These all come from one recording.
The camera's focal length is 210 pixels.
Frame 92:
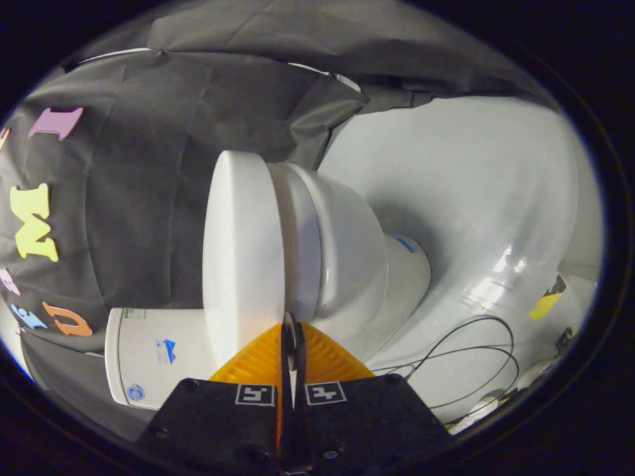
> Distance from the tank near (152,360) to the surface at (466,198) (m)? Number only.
0.828
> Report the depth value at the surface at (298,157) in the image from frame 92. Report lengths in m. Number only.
0.996
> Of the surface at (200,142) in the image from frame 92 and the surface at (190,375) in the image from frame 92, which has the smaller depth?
surface at (190,375) in the image from frame 92
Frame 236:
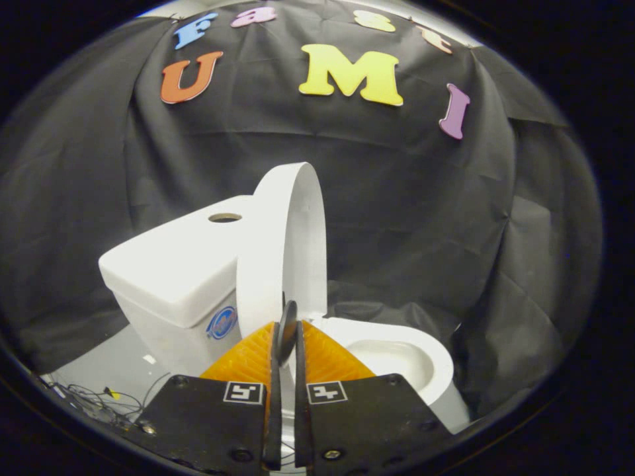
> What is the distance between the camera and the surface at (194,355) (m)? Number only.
0.148
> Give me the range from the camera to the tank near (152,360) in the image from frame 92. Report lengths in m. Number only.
0.293
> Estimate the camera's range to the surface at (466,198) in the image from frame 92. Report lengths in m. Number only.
0.374
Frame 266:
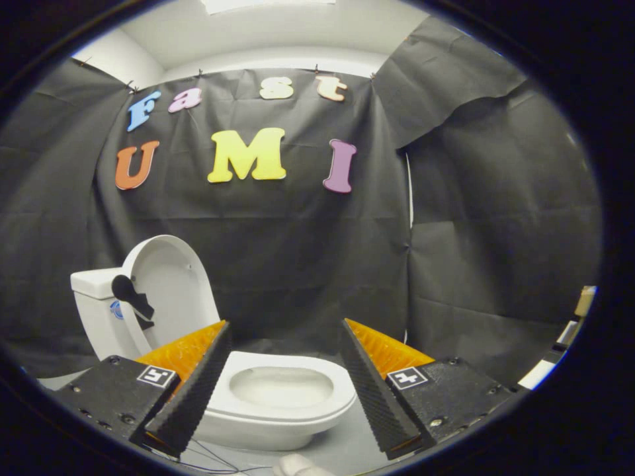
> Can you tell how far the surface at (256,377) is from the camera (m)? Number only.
0.468
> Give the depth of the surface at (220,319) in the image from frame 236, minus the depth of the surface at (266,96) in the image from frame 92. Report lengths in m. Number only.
-0.543
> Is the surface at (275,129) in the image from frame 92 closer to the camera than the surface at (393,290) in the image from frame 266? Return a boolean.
True
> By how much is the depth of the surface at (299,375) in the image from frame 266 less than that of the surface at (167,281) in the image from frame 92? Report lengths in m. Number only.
0.386
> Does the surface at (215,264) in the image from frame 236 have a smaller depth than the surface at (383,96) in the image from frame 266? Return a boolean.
True
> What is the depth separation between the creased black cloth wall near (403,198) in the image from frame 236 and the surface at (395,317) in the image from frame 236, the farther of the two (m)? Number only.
0.240
